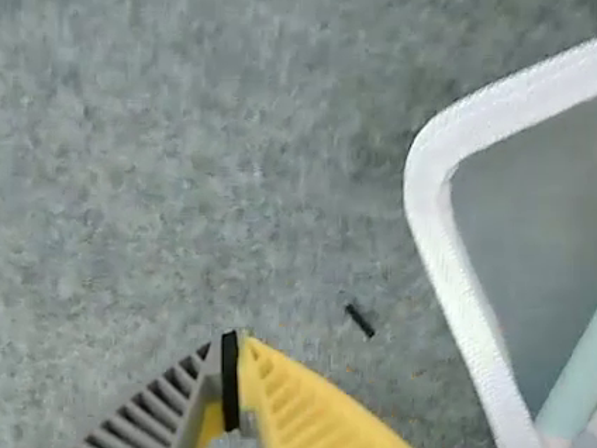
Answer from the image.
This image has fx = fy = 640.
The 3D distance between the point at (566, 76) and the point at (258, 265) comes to 9.9 centimetres.
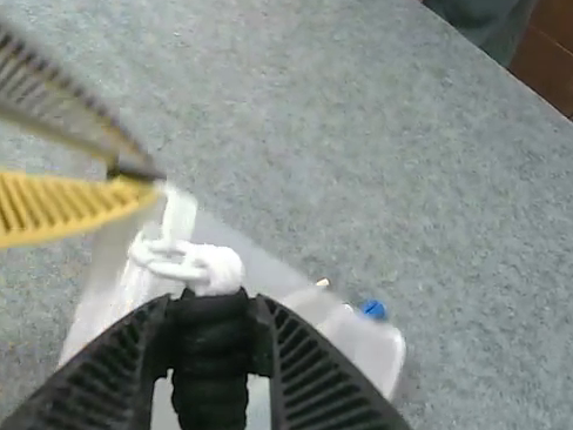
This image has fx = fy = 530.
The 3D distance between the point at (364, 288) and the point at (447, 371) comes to 7.2 centimetres.
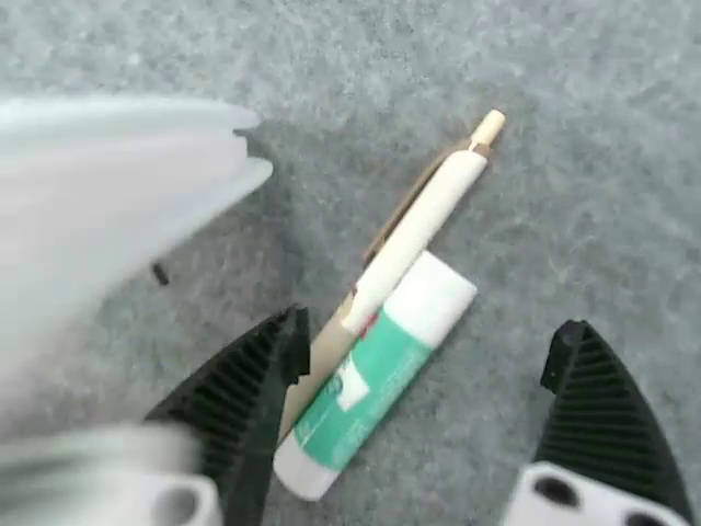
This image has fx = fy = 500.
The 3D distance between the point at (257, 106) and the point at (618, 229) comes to 11.6 centimetres.
